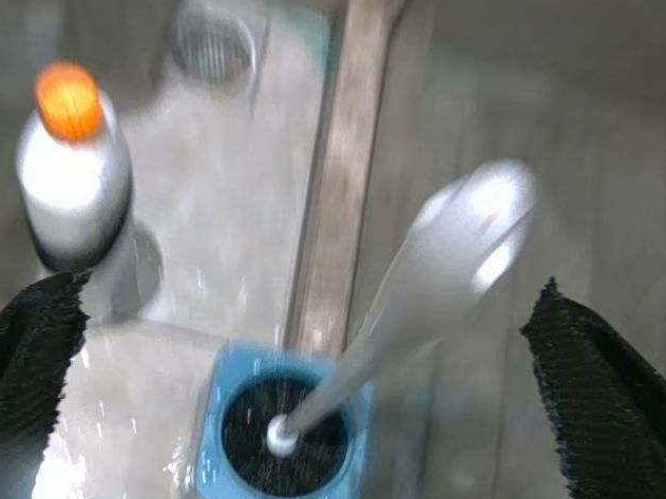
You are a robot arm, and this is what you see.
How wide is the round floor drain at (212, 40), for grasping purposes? 0.085 meters
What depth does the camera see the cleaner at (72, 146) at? 0.355 meters
